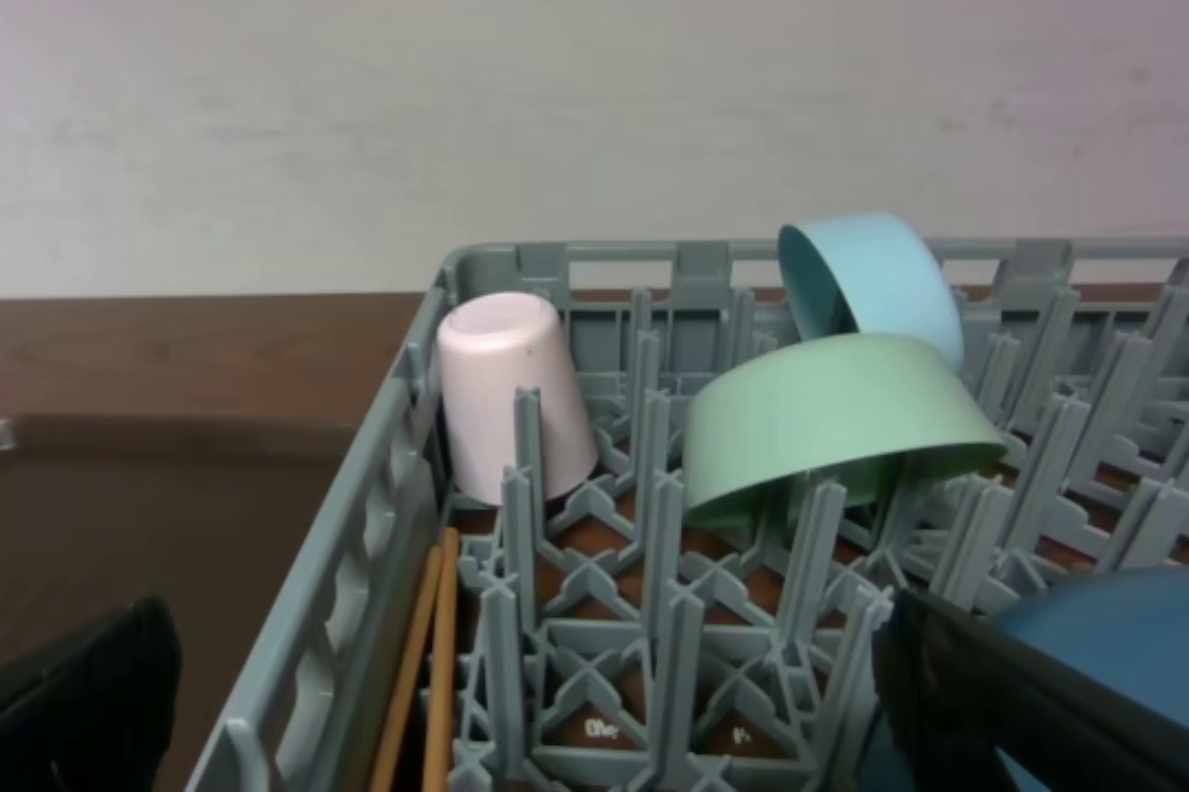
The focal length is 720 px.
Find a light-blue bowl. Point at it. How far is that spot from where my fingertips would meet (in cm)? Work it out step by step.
Where the fingertips would meet: at (514, 654), depth ≈ 9.5 cm
Light-blue bowl: at (863, 276), depth ≈ 31.9 cm
Ahead = object depth - fingertip depth = 31.9 - 9.5 = 22.4 cm
Right of the fingertips ≈ 15.6 cm
Down from the fingertips ≈ -8.6 cm
Distance = √(ahead² + right² + down²) = √(22.4² + 15.6² + (-8.6)²) = 28.6 cm
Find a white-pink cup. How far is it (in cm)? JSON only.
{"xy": [501, 338], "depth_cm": 31.7}
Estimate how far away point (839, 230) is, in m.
0.342
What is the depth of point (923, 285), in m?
0.318
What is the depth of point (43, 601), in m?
0.328
